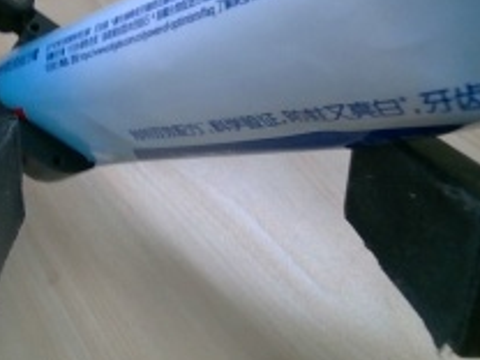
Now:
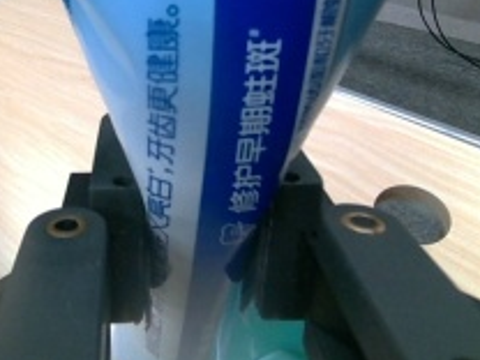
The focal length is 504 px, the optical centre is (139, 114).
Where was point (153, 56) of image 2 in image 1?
moved
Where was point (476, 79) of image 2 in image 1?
out of view
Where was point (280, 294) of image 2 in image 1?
on the gripper
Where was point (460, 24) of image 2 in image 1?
out of view
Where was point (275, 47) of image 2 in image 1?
moved
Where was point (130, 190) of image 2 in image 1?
on the gripper
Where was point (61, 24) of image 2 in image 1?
out of view
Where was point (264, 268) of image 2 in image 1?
on the gripper
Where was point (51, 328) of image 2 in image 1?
on the gripper
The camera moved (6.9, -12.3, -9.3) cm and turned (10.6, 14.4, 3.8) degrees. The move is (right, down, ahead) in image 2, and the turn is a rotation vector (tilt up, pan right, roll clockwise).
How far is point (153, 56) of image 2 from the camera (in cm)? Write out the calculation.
Match in image 1: it moved, so can't triangulate
Depth: about 5.5 cm
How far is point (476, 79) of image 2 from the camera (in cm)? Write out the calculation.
Match in image 1: out of view, so can't triangulate
Depth: about 125.4 cm
